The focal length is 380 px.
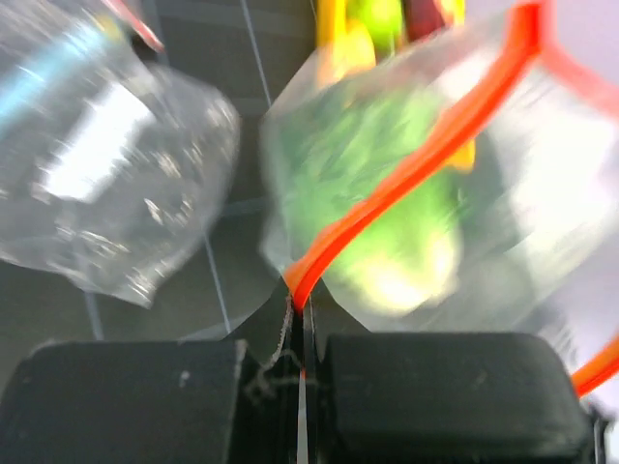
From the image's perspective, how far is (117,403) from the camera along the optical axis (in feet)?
0.101

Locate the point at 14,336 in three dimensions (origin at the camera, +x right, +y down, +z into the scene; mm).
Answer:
(-213, 74, 271)

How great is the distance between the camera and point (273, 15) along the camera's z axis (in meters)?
0.468

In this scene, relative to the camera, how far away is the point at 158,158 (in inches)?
13.68

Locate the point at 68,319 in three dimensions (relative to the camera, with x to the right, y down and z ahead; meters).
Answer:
(-0.187, 0.066, 0.290)

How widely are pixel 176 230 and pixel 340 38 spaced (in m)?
0.305

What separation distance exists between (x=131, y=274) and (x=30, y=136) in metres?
0.129

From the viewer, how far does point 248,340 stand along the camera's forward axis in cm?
8.2

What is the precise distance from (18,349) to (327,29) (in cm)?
45.8

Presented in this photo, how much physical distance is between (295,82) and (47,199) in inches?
11.66

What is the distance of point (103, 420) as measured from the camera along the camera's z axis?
0.030 metres

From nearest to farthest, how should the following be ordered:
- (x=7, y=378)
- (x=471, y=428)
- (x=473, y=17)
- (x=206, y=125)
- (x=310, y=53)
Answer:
(x=471, y=428) < (x=7, y=378) < (x=206, y=125) < (x=310, y=53) < (x=473, y=17)

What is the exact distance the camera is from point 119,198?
321 millimetres

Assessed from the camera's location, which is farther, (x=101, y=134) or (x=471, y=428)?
(x=101, y=134)

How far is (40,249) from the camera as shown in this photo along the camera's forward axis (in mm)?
283

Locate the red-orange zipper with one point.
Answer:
(426, 159)

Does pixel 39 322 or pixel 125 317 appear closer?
pixel 39 322

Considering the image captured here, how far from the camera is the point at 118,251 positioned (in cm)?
31.7
